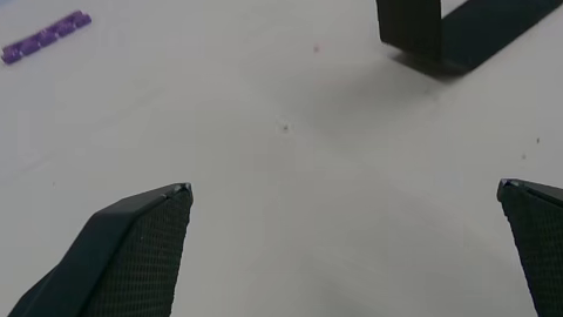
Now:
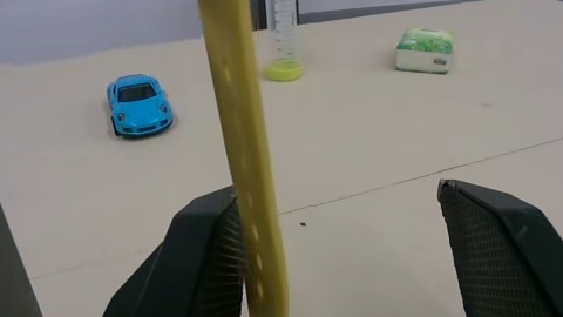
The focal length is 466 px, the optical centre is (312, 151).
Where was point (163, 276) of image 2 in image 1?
on the gripper
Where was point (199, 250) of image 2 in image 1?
on the gripper
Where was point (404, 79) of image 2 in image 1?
out of view
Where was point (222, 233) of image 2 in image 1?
on the gripper
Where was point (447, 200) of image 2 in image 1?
on the gripper
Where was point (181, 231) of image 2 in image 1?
on the gripper
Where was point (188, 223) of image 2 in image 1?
on the gripper
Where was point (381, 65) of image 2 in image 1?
out of view
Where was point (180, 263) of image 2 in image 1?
on the gripper
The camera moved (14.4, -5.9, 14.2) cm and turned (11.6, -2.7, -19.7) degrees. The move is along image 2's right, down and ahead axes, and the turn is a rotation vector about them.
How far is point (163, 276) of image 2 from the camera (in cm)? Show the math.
In image 1: it moves with the camera, so can't triangulate
Depth ~ 6.3 cm
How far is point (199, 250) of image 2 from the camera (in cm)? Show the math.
In image 1: it moves with the camera, so can't triangulate
Depth ~ 6.6 cm
